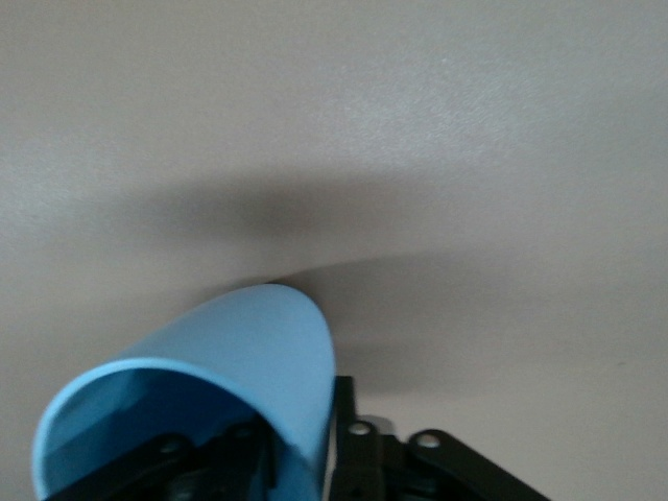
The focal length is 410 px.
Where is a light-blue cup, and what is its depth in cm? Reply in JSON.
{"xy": [252, 352], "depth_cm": 11.2}
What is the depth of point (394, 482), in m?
0.106
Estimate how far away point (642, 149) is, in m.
0.173
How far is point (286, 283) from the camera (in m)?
0.196
